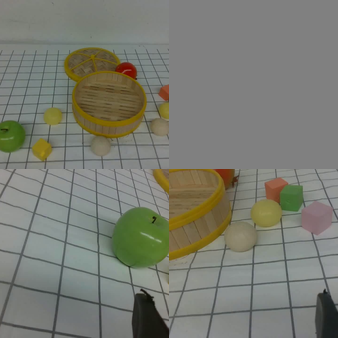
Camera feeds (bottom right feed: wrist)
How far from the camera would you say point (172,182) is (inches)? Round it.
19

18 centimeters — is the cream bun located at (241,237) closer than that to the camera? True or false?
false

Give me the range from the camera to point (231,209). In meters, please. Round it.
0.44

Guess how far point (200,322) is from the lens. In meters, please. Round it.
0.26

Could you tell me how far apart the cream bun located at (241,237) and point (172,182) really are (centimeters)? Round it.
25

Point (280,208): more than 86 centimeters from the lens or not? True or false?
false

